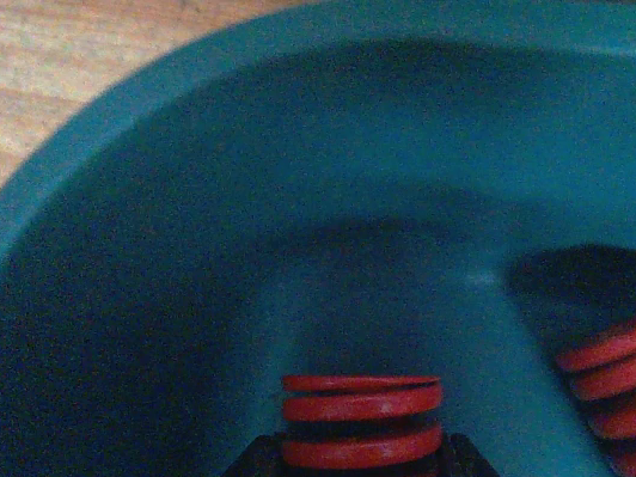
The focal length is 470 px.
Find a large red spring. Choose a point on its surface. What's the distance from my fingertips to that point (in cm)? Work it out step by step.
Where the fingertips would meet: at (361, 456), depth ≈ 9.5 cm
Large red spring: at (359, 447), depth ≈ 7.6 cm
Forward = object depth - fingertip depth = 7.6 - 9.5 = -1.9 cm
Right of the fingertips ≈ -0.1 cm
Down from the fingertips ≈ -0.8 cm
Straight-line distance = sqrt(forward^2 + right^2 + down^2) = sqrt((-1.9)^2 + (-0.1)^2 + (-0.8)^2) = 2.1 cm
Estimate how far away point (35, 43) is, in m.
0.127
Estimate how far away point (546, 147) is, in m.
0.065
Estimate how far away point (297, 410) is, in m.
0.082
